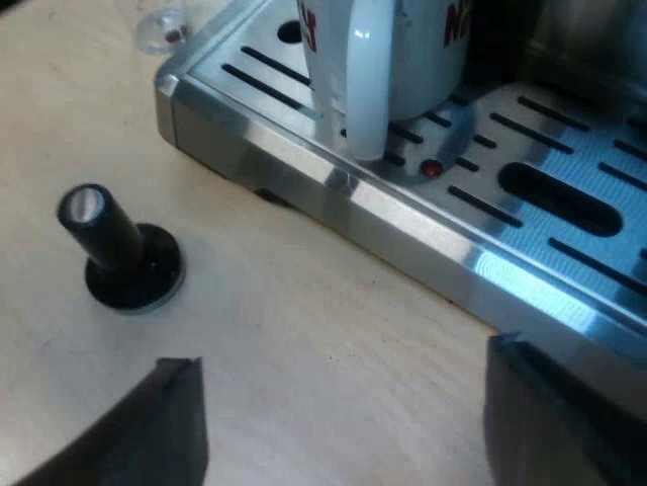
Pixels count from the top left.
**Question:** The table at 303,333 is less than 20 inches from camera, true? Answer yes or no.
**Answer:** Yes.

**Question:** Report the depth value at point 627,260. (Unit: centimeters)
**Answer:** Around 25.7 centimeters.

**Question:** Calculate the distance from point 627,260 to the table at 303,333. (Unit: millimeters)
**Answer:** Around 151 millimeters.

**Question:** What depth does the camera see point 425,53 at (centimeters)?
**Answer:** Around 26.8 centimeters.

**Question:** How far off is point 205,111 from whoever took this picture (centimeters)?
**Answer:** Around 32.1 centimeters.

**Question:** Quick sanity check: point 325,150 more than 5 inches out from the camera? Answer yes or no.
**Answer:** Yes.

